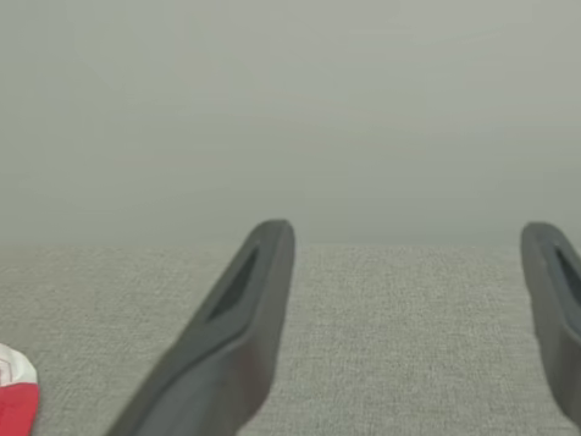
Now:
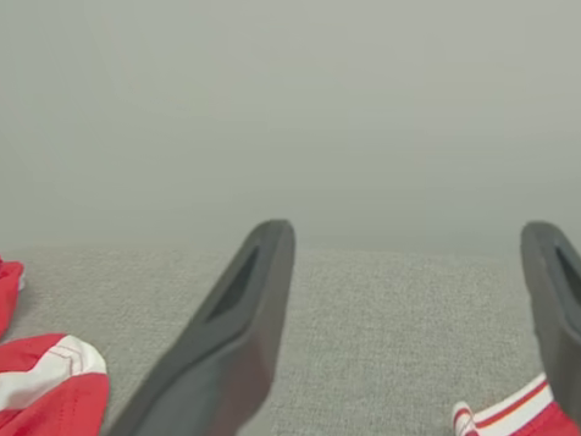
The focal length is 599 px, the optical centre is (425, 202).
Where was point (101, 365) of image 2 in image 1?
[32, 374]
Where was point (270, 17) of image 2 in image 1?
[219, 3]
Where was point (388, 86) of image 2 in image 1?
[345, 73]
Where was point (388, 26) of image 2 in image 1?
[343, 11]
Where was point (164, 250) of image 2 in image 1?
[107, 249]
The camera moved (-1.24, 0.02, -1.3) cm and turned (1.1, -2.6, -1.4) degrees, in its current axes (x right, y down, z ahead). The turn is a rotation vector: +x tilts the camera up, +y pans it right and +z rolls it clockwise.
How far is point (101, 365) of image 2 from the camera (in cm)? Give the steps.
Same point in image 1: (32, 374)
Lens distortion: too large to triangulate
Depth ~ 30.0 cm
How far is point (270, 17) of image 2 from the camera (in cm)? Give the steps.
Same point in image 1: (219, 3)
Lens distortion: small
With the camera's turn undone = (219, 3) rotated by (-1.1, 2.6, 1.4) degrees = (255, 14)
Parallax in x = 255 - 270 = -15 px
Pixels from centre = 255 - 425 = -170 px
Depth = (focal length * move right - pixels from centre * move ahead) / parallax = (599 * (-1.24) - (-170) * (-1.3)) / (-15) = (-742.76 - 221) / (-15) = -963.76 / (-15) = 64.3 cm
